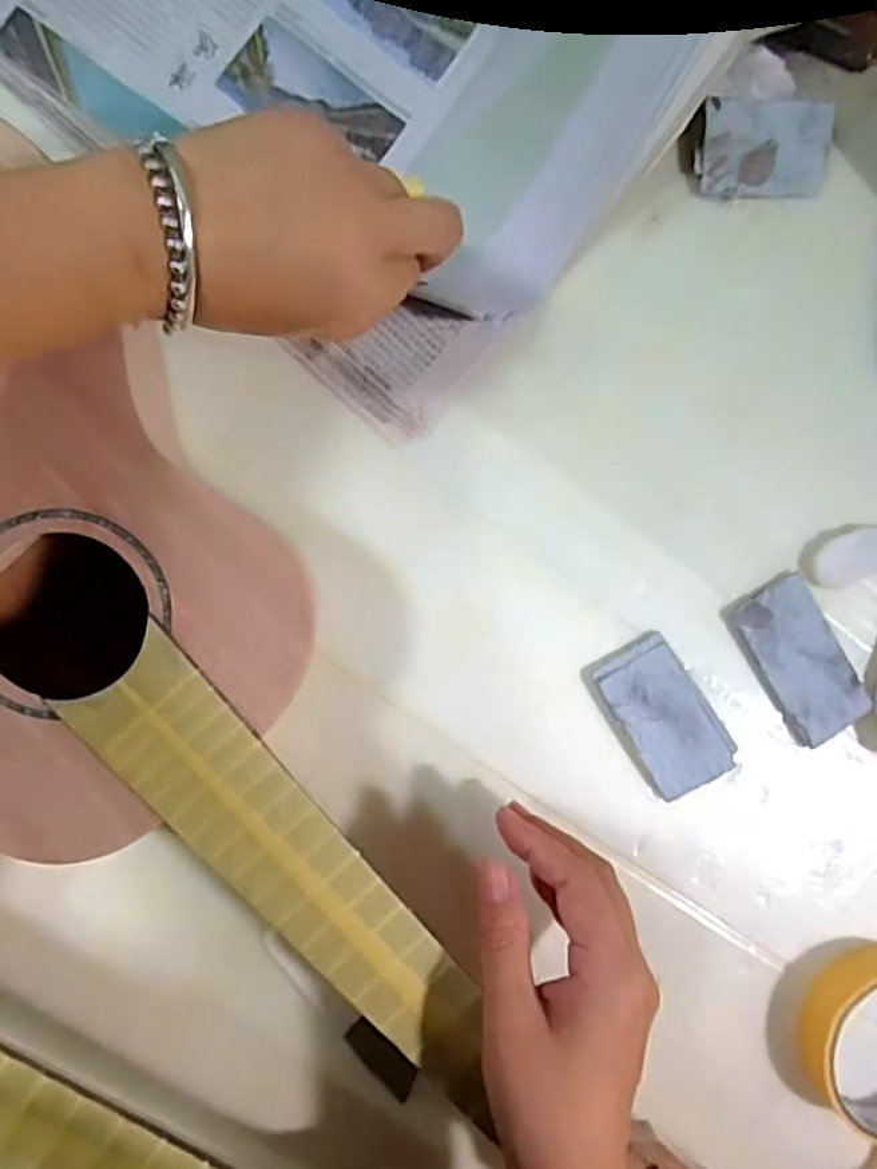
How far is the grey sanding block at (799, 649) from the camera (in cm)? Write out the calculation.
Opposite edges: (758, 588), (841, 732)
Actual span ≈ 8.2 cm
Apparent span = sqrt((841 - 758)^2 + (732 - 588)^2) = 166 px
Focal length ≈ 780 px
Depth = focal length * actual span / apparent span = 780 * 8.2 / 166 = 38.5 cm
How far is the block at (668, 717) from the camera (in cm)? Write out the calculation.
Opposite edges: (617, 649), (704, 786)
Actual span ≈ 7.8 cm
Apparent span = sqrt((704 - 617)^2 + (786 - 649)^2) = 162 px
Depth = focal length * actual span / apparent span = 780 * 7.8 / 162 = 37.6 cm
